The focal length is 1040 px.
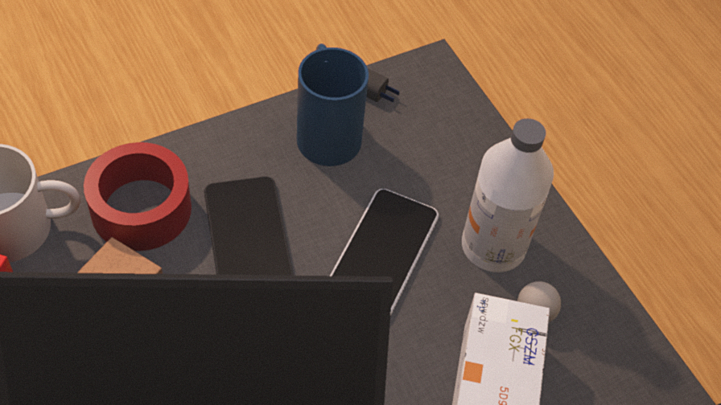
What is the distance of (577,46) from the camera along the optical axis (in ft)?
7.249

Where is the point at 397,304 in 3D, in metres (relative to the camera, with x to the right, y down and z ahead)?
(0.037, 0.103, 1.048)

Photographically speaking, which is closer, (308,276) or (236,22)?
(308,276)

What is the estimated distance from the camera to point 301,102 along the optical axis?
108.4 cm

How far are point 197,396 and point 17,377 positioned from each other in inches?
5.91

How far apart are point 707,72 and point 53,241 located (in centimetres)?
156.9

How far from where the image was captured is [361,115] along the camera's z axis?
1101 mm

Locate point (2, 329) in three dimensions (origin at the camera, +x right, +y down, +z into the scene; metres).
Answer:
(-0.292, 0.103, 0.844)

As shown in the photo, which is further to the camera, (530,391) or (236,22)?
(236,22)

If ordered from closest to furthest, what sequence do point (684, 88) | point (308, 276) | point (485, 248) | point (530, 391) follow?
point (308, 276) < point (530, 391) < point (485, 248) < point (684, 88)

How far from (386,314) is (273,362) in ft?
0.344

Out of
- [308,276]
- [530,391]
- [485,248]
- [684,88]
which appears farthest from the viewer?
[684,88]

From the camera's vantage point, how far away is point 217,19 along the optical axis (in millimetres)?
2187

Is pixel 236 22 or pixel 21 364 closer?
pixel 21 364

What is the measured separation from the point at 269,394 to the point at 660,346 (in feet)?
1.339

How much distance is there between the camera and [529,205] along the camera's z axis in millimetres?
981

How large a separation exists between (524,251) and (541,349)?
142 mm

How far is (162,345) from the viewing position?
0.859 meters

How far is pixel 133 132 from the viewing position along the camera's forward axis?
200.1 cm

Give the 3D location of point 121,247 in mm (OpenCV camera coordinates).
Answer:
(-240, 45, 1042)

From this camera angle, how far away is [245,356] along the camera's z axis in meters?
0.868

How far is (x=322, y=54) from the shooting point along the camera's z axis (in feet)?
3.589

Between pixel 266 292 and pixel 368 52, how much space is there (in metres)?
1.378
